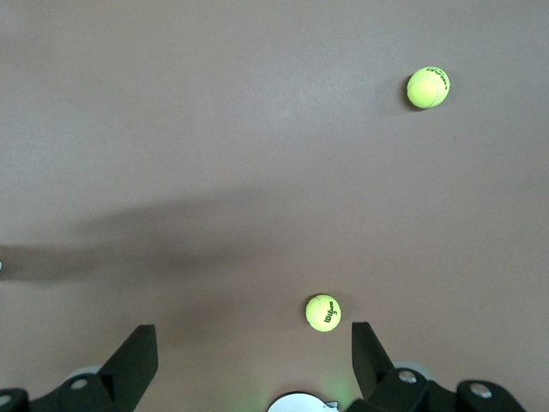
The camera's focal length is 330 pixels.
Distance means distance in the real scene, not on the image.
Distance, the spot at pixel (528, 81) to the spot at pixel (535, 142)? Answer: That's roughly 112 mm.
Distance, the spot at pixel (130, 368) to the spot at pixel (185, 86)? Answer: That's roughly 557 mm.
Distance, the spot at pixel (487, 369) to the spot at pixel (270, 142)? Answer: That's roughly 680 mm.
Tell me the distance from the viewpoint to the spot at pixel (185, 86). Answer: Looks like 595 mm.
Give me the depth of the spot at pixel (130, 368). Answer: I'd say 125 mm.
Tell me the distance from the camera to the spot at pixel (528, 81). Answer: 595 mm.
